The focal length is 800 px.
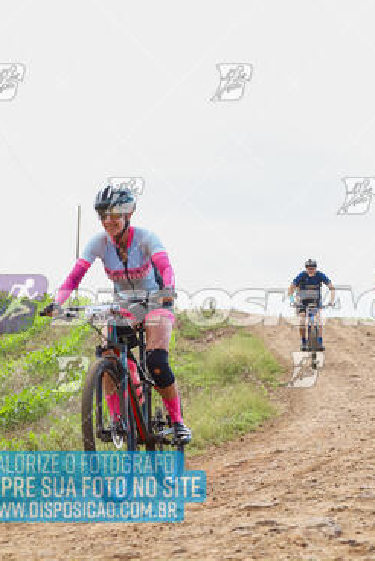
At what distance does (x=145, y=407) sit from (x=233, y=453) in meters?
3.43

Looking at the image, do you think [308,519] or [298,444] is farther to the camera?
[298,444]

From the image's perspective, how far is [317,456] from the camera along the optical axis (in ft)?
32.1

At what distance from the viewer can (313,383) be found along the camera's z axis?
17210mm

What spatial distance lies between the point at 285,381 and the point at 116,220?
1080 cm

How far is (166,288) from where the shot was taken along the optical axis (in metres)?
7.72

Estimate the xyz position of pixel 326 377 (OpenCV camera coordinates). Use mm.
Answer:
(3104, 2152, 17845)

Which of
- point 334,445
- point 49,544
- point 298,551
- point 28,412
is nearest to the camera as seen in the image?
point 298,551

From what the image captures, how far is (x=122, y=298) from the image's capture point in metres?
7.96

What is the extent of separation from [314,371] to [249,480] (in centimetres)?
1011

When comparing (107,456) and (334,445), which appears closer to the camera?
(107,456)

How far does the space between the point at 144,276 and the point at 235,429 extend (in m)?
5.57

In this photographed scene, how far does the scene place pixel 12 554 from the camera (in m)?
6.56

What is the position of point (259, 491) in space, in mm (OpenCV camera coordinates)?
(730, 2112, 8158)

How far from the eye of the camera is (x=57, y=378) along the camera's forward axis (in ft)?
55.8

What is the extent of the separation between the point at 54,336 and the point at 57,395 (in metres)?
9.70

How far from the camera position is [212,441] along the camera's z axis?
1220 cm

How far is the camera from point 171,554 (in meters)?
5.96

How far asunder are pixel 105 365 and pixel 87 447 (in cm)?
77

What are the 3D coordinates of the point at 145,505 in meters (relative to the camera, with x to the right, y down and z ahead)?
(-0.40, 2.20, 8.04)

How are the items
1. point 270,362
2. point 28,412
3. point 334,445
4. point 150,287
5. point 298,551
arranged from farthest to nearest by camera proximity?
point 270,362 > point 28,412 > point 334,445 > point 150,287 > point 298,551

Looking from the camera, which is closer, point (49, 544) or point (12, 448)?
point (49, 544)

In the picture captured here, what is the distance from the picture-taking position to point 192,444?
12078 mm
